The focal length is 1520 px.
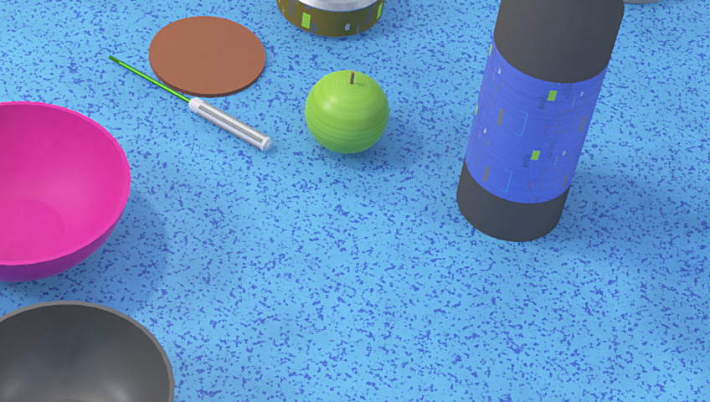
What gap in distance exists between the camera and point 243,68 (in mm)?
1135

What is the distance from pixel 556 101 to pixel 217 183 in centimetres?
25.1

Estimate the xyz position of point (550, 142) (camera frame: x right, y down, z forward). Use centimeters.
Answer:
(12.6, -3.8, 98.1)

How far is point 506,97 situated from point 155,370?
0.28m

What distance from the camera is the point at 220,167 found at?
106.8 centimetres

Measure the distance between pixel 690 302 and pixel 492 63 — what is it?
220 mm

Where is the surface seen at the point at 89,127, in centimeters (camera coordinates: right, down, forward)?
(-17.7, -4.9, 101.2)

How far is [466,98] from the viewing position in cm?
114.6

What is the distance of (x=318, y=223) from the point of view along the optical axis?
1.04 metres

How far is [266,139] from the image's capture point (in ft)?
3.53

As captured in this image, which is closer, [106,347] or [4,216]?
[106,347]

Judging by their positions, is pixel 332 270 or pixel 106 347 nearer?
pixel 106 347

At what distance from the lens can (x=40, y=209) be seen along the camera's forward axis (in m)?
1.02

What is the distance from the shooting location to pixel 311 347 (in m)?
0.97

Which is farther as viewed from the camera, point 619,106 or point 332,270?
point 619,106

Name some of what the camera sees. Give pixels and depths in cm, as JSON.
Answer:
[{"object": "coaster", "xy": [207, 56], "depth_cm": 113.9}]

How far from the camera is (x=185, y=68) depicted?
3.701 ft
